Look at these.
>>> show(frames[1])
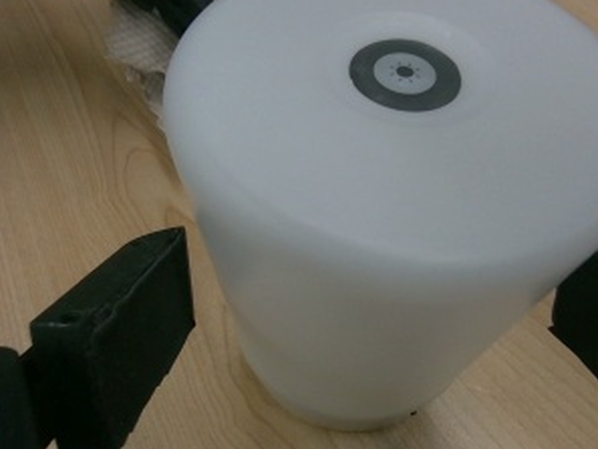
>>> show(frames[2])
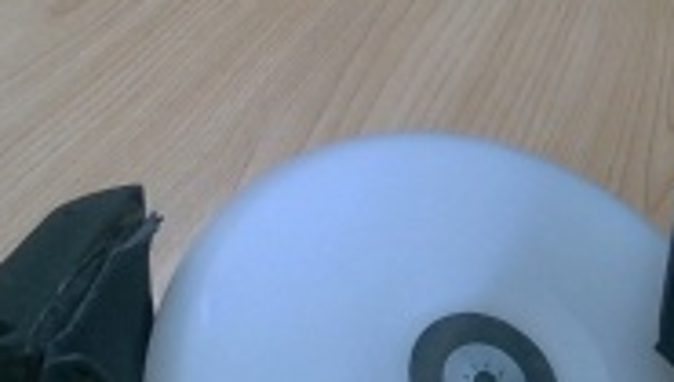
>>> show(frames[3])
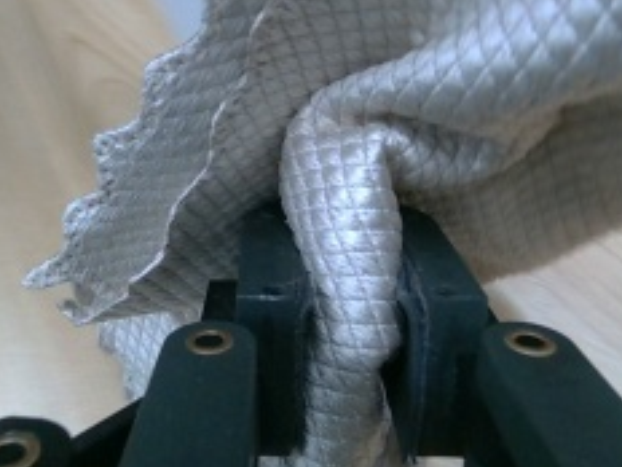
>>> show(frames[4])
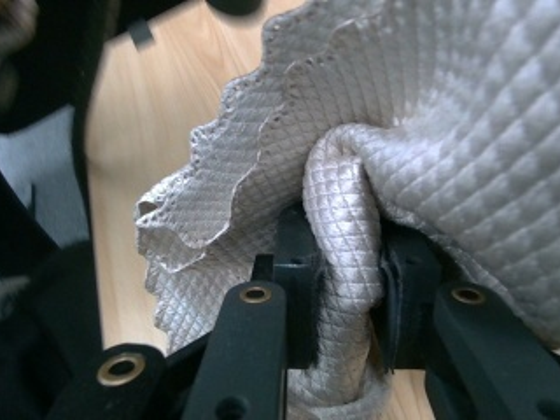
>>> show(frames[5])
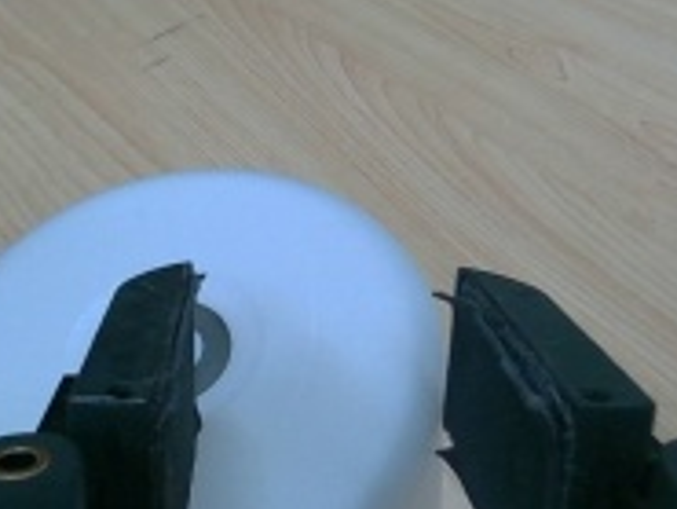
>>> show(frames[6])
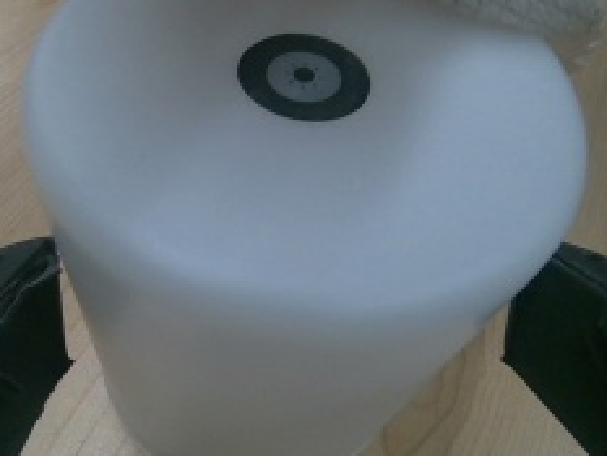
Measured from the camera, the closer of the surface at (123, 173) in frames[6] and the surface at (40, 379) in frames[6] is the surface at (123, 173) in frames[6].
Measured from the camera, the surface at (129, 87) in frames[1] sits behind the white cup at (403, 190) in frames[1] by 19.3cm.
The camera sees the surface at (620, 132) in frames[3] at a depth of 7.6cm.
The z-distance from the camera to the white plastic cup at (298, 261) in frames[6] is 5.7cm.
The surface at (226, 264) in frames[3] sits 10.3cm from the camera.
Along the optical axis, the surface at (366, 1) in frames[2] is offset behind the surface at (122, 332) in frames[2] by 24.6cm.
